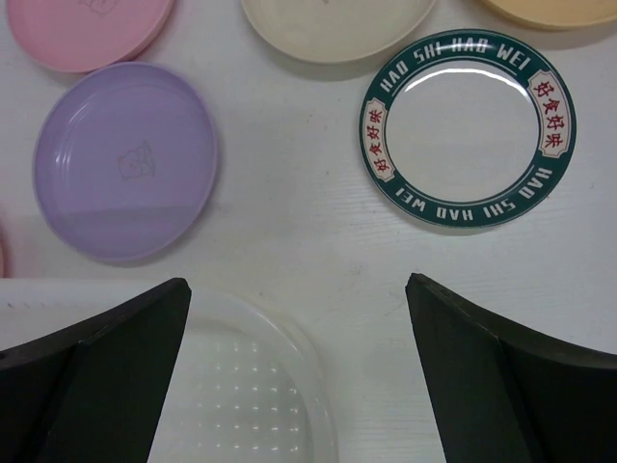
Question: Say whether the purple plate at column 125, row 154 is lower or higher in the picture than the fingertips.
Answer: Higher.

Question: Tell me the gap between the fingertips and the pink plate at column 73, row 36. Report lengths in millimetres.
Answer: 438 mm.

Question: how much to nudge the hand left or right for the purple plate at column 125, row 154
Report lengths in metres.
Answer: Left 0.186 m.

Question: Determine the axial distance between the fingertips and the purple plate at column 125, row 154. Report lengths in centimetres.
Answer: 23.6 cm.

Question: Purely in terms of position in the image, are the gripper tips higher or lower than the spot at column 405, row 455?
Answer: Higher.

